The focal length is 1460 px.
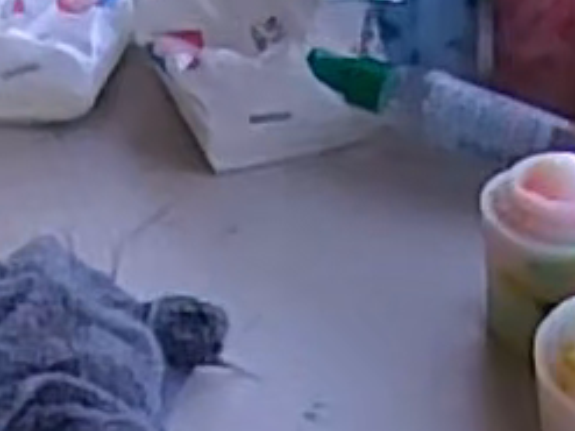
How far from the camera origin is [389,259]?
0.584m

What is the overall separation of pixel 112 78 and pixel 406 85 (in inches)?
5.58

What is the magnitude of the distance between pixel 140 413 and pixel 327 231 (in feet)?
0.504

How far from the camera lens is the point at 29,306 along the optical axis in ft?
1.544

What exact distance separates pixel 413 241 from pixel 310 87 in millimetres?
80

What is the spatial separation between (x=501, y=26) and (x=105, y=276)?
210 mm

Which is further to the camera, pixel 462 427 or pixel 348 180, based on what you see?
pixel 348 180

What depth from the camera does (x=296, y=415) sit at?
0.513 metres

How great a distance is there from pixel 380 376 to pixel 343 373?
0.013 metres

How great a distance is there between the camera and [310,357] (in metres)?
0.537

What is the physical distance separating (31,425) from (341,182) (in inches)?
8.59

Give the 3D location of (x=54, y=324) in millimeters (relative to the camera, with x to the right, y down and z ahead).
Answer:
(-73, 34, 472)

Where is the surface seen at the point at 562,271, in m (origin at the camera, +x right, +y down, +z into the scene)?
(0.094, 0.019, 0.499)

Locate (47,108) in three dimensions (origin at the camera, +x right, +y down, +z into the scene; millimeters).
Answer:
(-105, -47, 652)

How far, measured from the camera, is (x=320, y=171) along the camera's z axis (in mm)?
637

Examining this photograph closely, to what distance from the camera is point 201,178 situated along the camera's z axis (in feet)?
2.074

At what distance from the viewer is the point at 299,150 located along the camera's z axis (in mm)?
628

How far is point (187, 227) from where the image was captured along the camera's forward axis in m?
0.604

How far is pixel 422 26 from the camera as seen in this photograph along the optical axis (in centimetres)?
64.0

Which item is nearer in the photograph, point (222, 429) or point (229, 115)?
point (222, 429)

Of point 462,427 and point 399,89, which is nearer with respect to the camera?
point 462,427
